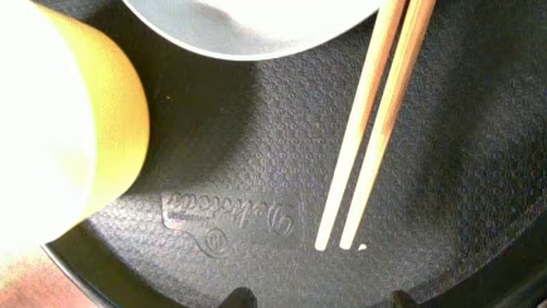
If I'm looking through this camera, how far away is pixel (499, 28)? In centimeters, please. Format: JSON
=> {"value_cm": 13.9}
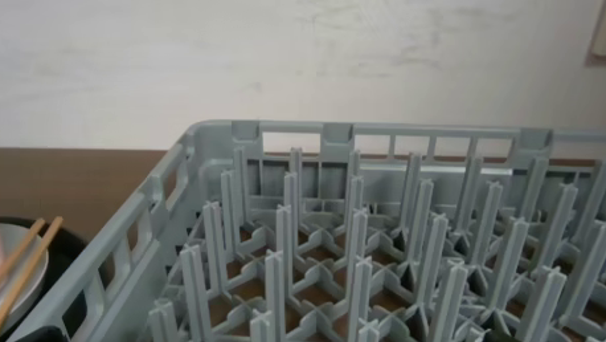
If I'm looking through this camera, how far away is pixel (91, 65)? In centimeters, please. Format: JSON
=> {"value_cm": 59.1}
